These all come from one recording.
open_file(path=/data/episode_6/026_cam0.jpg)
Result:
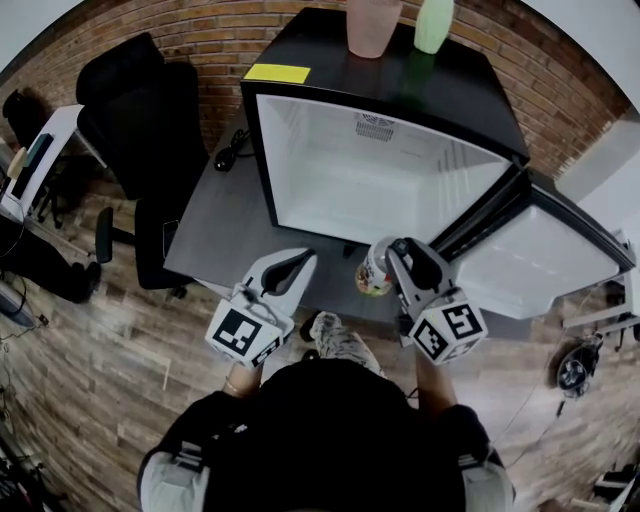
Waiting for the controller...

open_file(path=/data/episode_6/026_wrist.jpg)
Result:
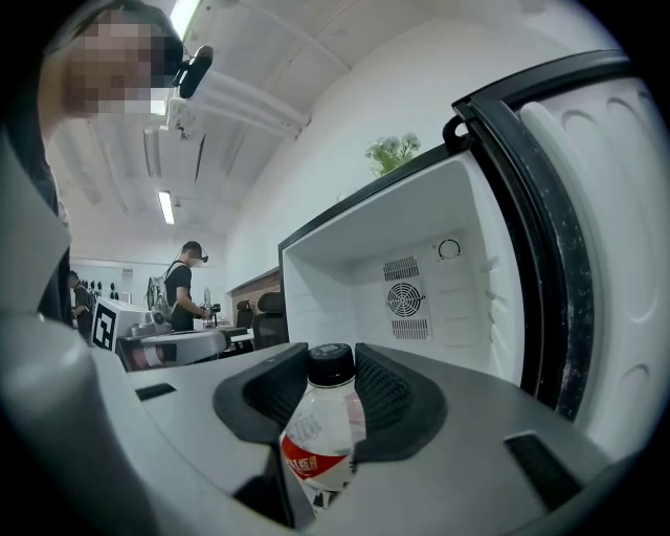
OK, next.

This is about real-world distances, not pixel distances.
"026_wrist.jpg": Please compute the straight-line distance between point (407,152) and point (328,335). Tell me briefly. Close to 556 millimetres.
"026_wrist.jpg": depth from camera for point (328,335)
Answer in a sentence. I'd estimate 402 millimetres.
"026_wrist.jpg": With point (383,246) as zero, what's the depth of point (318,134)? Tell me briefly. 796 millimetres more distance.
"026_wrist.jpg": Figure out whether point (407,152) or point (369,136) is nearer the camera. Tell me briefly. Going with point (407,152).
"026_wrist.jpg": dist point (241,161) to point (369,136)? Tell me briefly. roughly 2206 millimetres
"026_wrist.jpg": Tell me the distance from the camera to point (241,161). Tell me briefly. Somewhere near 1969 millimetres.
